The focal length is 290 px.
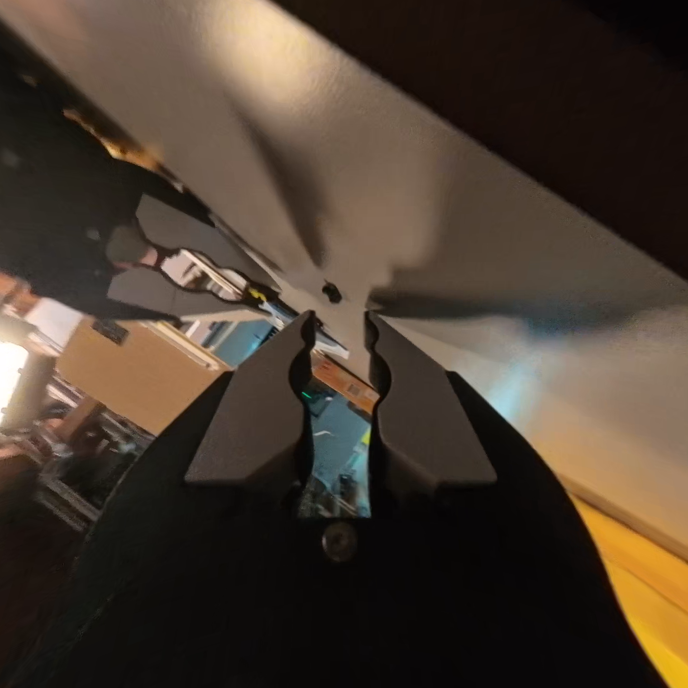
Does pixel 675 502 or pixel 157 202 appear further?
pixel 157 202

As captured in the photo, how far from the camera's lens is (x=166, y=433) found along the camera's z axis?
0.073m

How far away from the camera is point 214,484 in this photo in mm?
63

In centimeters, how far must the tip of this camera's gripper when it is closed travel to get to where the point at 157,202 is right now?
13.4

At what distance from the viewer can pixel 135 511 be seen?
0.058m

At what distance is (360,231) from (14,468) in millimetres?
3784

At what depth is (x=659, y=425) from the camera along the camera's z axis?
0.077 m

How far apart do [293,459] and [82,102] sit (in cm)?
21.9

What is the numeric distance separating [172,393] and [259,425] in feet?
2.178

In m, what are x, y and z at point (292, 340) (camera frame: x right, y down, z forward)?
(-0.020, -0.001, 0.110)

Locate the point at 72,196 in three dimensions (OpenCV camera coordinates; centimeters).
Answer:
(-14.5, -7.9, 15.4)

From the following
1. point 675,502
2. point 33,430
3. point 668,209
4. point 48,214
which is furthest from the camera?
point 33,430

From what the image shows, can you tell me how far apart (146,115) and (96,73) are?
0.065ft

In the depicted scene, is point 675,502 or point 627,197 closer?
point 627,197

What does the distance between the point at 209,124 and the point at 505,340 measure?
11.4 centimetres

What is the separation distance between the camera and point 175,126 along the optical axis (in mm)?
107

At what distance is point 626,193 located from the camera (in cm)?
3.9

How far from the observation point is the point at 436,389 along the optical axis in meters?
0.088

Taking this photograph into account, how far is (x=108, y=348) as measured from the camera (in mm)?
609

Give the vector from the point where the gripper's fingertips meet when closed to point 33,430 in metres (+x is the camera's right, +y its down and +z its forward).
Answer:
(-2.714, 0.775, 2.371)

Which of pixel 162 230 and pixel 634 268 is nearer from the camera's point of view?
pixel 634 268

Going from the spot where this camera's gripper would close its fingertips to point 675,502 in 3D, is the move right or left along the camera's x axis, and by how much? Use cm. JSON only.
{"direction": "right", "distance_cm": 13.0}

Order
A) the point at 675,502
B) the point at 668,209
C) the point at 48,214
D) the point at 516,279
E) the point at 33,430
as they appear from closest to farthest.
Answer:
1. the point at 668,209
2. the point at 516,279
3. the point at 675,502
4. the point at 48,214
5. the point at 33,430

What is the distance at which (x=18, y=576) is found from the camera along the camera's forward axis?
6.589ft

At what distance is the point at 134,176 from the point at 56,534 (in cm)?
361.5

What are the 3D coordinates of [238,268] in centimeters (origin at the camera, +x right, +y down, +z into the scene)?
(-7.4, -5.3, 20.2)

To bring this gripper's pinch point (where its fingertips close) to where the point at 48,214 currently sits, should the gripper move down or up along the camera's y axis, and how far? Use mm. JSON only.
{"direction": "up", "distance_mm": 53}
